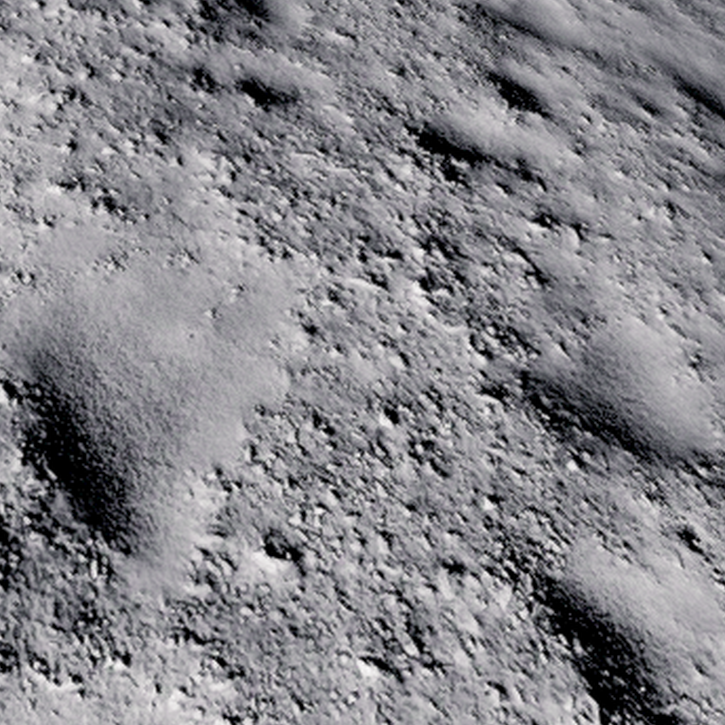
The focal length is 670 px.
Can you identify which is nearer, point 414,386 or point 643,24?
point 414,386

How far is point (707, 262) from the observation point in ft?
14.4

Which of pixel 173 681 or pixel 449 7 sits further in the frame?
pixel 449 7

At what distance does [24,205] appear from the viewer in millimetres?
3771

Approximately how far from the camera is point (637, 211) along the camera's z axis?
181 inches

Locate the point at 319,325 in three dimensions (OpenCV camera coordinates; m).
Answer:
(-0.22, -0.21, 3.63)

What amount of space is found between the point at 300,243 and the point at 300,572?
1.87 metres

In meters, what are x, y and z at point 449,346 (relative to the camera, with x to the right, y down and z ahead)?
(0.49, -0.10, 3.68)

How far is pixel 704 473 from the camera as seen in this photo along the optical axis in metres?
3.44

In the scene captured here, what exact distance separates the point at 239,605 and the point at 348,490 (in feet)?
2.17

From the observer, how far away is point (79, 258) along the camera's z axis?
3.63 meters

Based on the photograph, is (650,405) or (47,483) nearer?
(47,483)

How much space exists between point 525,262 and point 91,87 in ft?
9.89

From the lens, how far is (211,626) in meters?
2.75

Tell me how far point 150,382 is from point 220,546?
0.87 meters

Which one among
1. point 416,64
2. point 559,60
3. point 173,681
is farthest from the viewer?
point 559,60

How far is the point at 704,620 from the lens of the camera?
3.01 m

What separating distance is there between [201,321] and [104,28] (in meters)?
2.68

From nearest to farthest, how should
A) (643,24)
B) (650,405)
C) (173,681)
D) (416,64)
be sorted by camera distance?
(173,681) → (650,405) → (416,64) → (643,24)

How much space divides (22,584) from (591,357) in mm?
2918

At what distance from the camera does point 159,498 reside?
9.83 feet

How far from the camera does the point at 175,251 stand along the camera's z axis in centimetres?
375

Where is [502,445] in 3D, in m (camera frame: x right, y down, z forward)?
(0.71, 0.41, 3.37)
